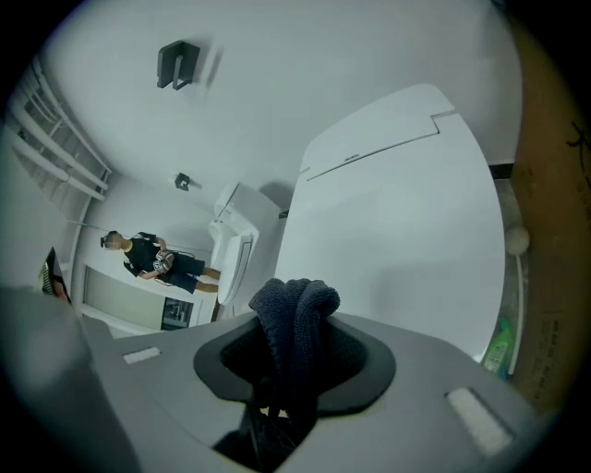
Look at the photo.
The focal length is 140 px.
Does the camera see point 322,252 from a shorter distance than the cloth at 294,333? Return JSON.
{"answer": false}
